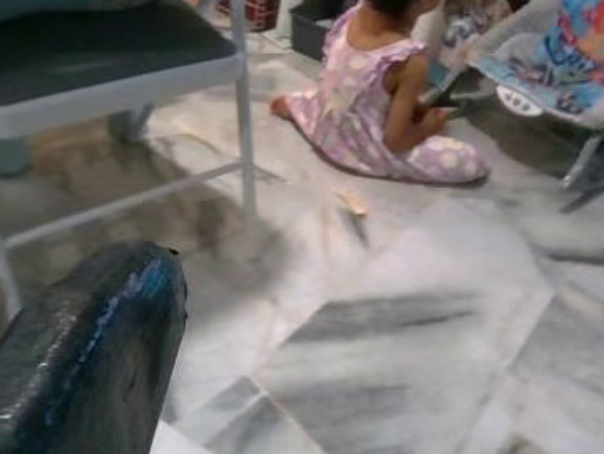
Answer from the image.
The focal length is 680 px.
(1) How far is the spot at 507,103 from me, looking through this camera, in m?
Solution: Close to 1.478m.
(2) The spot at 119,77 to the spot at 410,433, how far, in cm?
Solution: I get 64.0cm.
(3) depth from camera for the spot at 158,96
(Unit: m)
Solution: Looks like 0.932m.
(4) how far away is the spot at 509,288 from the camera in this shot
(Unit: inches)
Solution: I'd say 49.5in.
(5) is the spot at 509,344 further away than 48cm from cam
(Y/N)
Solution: Y
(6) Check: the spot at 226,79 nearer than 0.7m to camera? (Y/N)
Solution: N
